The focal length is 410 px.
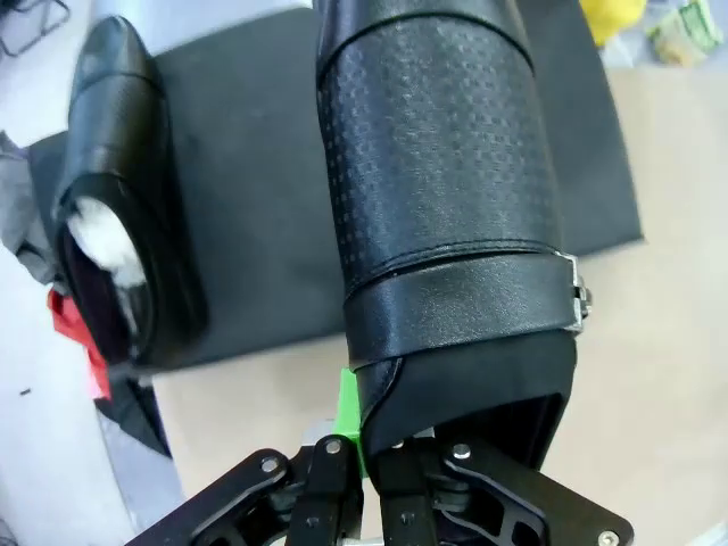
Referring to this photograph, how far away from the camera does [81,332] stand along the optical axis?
719 millimetres

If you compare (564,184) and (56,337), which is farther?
(56,337)

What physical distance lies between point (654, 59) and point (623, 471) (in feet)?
5.719

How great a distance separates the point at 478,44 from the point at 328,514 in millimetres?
130

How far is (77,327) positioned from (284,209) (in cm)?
70.5

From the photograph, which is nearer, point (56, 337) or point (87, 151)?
point (87, 151)

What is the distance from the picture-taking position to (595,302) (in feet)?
1.195

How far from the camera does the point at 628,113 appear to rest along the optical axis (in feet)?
1.249

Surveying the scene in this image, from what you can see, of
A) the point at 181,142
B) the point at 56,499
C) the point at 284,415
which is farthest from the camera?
the point at 56,499

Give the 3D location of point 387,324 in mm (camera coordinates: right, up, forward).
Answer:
(6, -11, 106)

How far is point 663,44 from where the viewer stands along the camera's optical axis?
3.919 feet

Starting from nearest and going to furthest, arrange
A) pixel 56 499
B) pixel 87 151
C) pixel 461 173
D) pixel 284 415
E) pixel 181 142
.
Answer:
pixel 461 173 → pixel 87 151 → pixel 181 142 → pixel 284 415 → pixel 56 499

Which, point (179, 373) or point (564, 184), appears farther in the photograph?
point (179, 373)

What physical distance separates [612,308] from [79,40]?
238.0cm

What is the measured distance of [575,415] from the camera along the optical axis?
0.354 meters

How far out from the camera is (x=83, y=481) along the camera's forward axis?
4.090 ft

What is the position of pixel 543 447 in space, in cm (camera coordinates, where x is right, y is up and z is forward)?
(5.4, -5.1, 11.0)

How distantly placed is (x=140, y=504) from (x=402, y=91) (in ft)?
5.493

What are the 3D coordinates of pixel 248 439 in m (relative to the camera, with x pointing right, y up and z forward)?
(-0.112, -0.153, 0.366)

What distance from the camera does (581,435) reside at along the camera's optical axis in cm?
35.2

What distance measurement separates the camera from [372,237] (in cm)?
11.0

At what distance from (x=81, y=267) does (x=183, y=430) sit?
0.208 meters

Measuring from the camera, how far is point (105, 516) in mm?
1225
